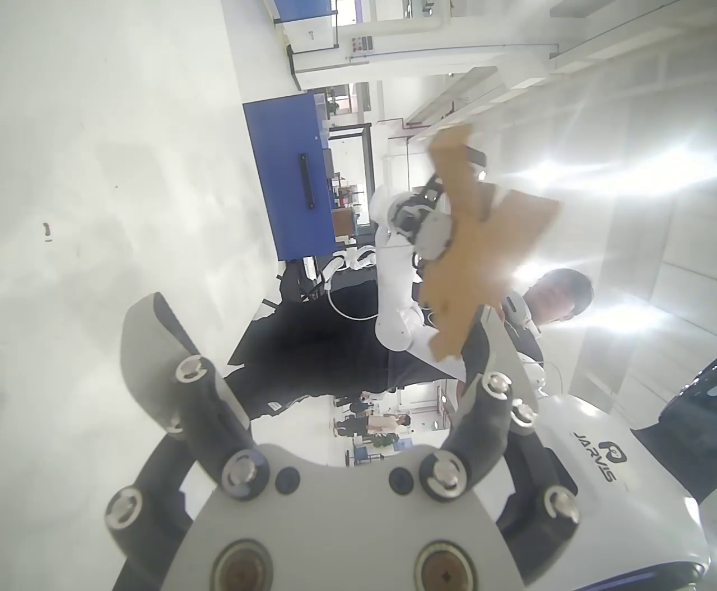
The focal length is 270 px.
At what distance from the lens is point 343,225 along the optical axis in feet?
2.793

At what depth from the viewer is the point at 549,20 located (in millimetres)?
4013

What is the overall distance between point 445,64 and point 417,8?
1.179 meters

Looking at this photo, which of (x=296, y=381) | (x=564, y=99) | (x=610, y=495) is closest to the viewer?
(x=610, y=495)

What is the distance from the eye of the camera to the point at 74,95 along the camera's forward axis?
17.5cm

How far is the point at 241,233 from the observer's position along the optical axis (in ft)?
1.541

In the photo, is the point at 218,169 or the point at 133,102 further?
the point at 218,169

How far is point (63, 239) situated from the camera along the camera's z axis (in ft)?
0.532

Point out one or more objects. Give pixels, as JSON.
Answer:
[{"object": "carton", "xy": [475, 241]}]

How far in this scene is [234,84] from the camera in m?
0.508

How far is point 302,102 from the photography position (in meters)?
0.637

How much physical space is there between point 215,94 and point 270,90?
4.179m

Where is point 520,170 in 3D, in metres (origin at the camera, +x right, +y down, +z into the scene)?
(3.534, -2.552, 5.338)

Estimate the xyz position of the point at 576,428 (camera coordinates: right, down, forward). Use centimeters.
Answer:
(33.5, 19.6, 37.2)

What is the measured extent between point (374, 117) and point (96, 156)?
7918 millimetres

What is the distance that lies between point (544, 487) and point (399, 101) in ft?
26.861

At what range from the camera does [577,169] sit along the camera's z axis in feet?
14.570

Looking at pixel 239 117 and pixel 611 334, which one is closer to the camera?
pixel 239 117
